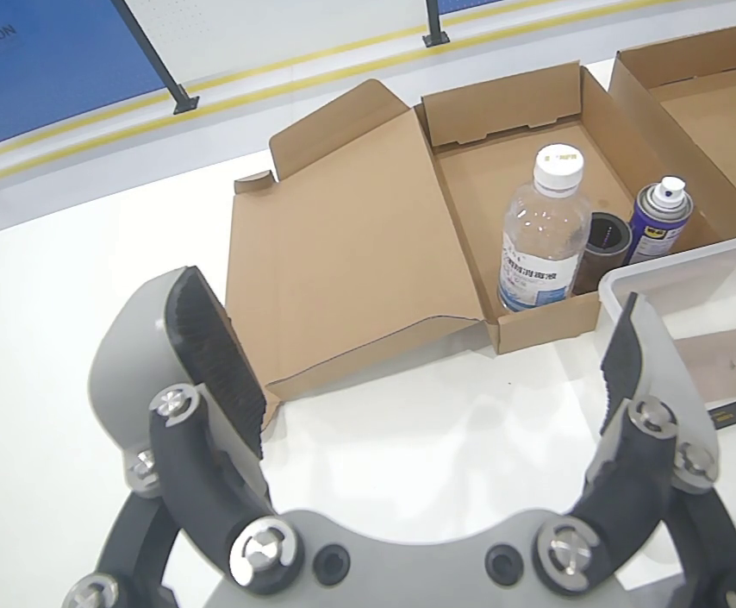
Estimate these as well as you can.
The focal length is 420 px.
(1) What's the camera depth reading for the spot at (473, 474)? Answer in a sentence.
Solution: From the look of it, the spot at (473, 474) is 0.338 meters from the camera.
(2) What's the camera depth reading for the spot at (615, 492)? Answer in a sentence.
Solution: From the look of it, the spot at (615, 492) is 0.069 meters from the camera.
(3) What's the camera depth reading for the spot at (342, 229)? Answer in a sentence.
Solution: From the look of it, the spot at (342, 229) is 0.457 meters from the camera.
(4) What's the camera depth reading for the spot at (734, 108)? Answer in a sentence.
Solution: From the look of it, the spot at (734, 108) is 0.449 meters from the camera.
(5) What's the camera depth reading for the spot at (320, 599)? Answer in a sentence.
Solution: From the look of it, the spot at (320, 599) is 0.060 meters from the camera.
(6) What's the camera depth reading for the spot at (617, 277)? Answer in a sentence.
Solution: From the look of it, the spot at (617, 277) is 0.284 meters from the camera.
